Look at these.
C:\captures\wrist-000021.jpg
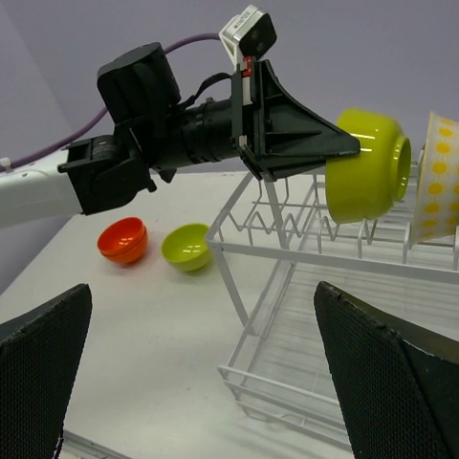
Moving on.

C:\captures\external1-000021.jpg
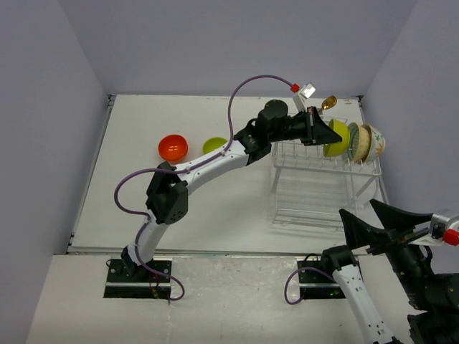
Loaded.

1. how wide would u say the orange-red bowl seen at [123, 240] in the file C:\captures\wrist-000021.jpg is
10.4 cm wide.
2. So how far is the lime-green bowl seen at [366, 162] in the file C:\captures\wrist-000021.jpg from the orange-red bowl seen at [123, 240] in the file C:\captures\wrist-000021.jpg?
My estimate is 63.3 cm.
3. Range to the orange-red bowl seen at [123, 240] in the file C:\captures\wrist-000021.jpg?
The depth is 85.7 cm.
